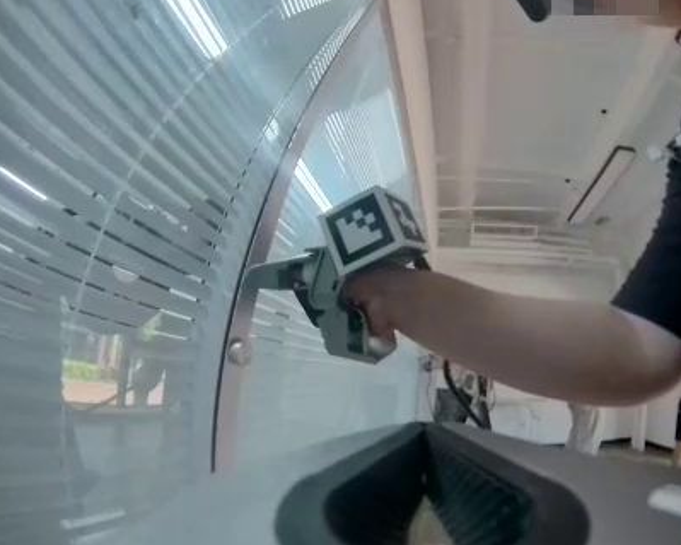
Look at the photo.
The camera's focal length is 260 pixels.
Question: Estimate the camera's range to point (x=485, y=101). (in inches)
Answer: 76.6 in

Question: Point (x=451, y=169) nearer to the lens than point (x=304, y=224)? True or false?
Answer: false

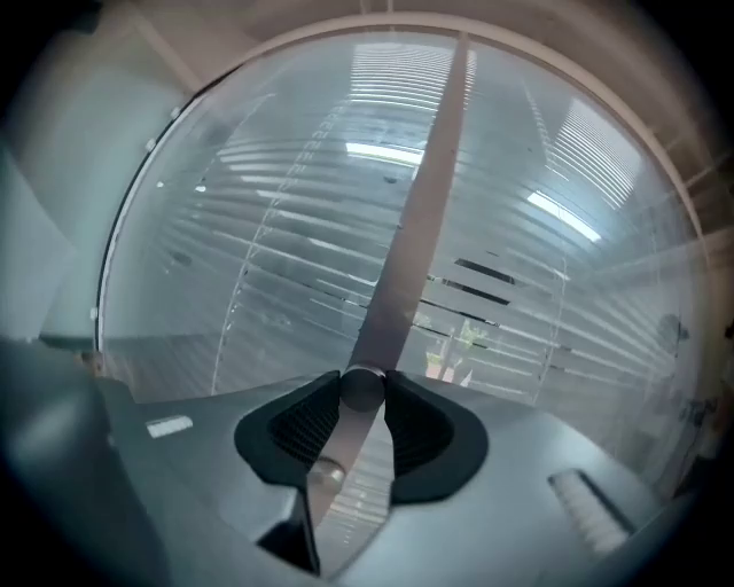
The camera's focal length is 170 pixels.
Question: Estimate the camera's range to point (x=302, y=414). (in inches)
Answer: 2.8 in

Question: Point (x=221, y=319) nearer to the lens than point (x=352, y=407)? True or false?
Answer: false

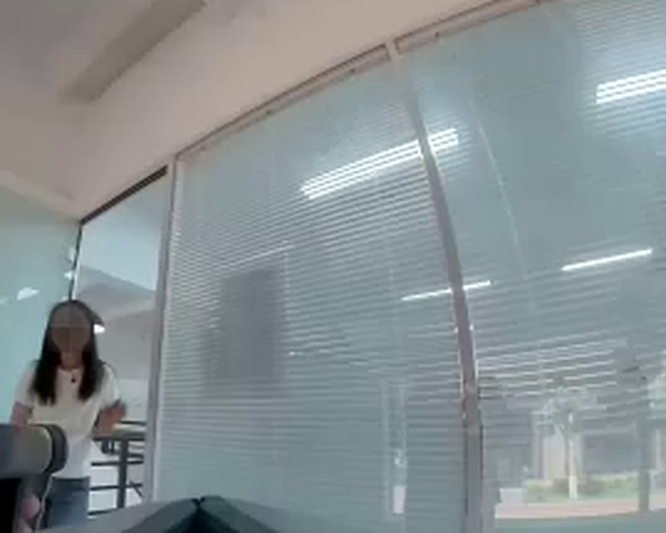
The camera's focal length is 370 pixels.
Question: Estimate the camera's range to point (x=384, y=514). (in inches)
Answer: 32.6 in

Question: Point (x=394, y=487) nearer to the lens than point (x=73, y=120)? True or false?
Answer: true

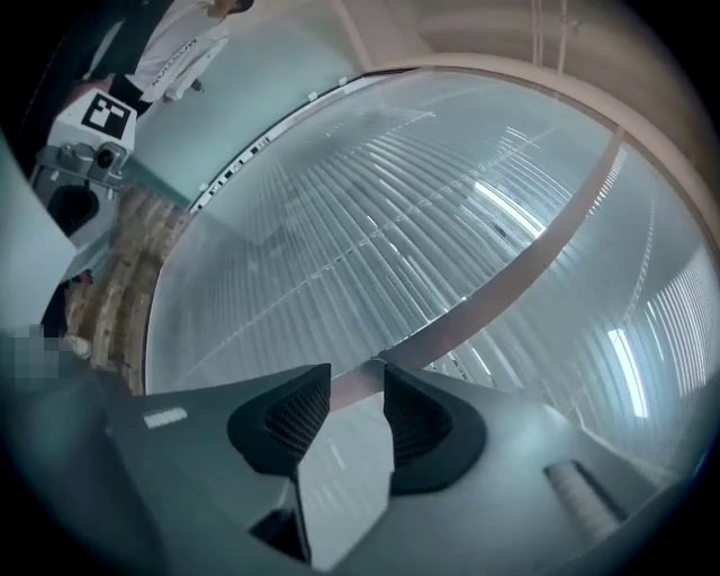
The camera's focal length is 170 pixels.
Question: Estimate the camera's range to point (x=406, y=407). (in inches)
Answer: 2.7 in

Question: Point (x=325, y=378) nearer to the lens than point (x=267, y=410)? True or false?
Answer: false

